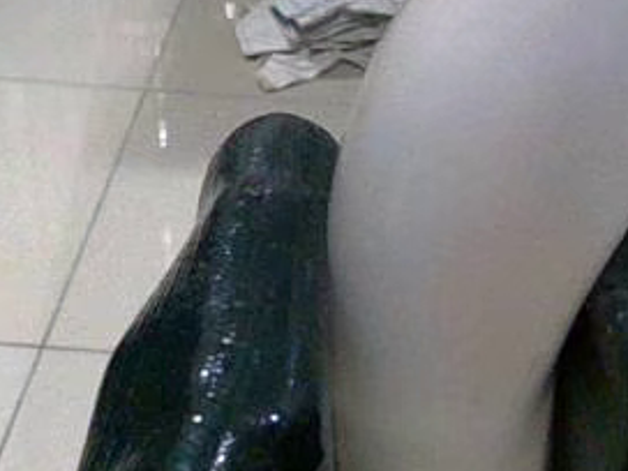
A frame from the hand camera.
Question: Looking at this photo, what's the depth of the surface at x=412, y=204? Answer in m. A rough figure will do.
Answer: 0.07

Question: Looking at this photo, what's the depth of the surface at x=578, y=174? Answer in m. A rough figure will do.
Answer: 0.06

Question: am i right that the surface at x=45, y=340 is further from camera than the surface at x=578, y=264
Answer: yep

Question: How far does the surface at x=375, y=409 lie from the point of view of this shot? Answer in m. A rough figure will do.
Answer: 0.08

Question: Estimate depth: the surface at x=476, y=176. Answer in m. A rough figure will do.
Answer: 0.06

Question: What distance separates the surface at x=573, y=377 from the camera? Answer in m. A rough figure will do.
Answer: 0.07

